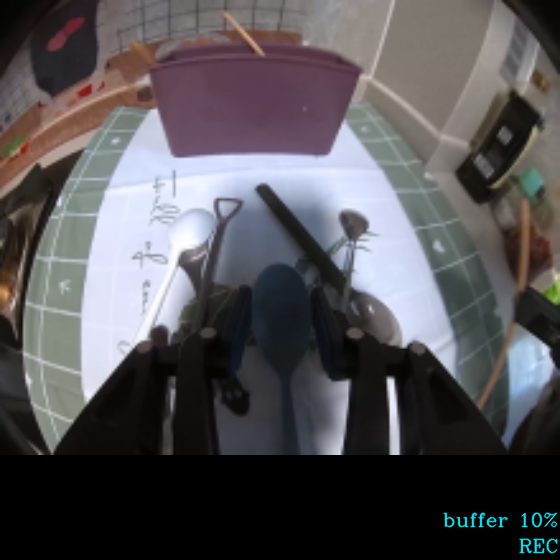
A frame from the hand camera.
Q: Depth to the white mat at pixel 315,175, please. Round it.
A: approx. 20 centimetres
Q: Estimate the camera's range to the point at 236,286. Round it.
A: approx. 14 centimetres
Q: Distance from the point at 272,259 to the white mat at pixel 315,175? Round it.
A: approx. 10 centimetres
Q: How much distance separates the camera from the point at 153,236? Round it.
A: approx. 15 centimetres
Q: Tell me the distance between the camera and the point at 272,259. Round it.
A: approx. 15 centimetres
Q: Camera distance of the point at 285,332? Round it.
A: approx. 10 centimetres
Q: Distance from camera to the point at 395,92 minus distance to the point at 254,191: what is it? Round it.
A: approx. 8 centimetres
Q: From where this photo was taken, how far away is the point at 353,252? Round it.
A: approx. 16 centimetres
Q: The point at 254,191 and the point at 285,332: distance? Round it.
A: approx. 12 centimetres
